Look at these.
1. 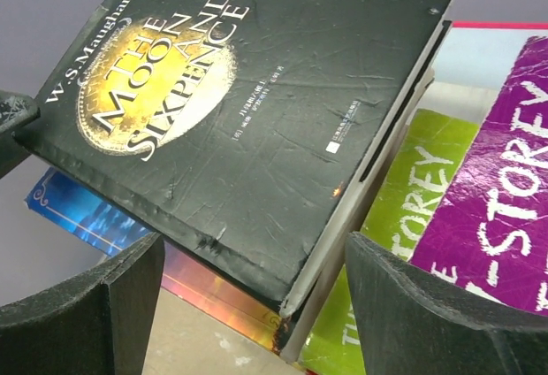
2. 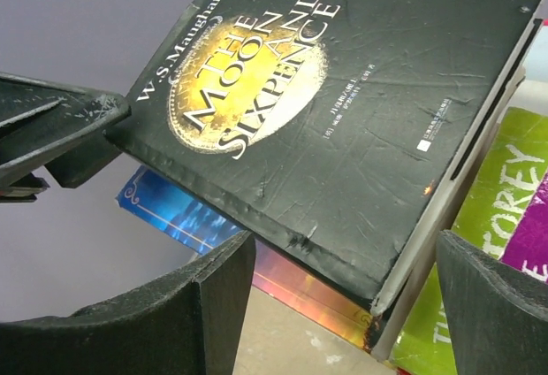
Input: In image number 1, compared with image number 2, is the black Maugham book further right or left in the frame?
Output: Left.
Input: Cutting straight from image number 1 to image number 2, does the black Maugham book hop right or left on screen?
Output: Right.
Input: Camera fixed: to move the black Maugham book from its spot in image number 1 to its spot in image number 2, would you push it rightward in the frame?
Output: Yes.
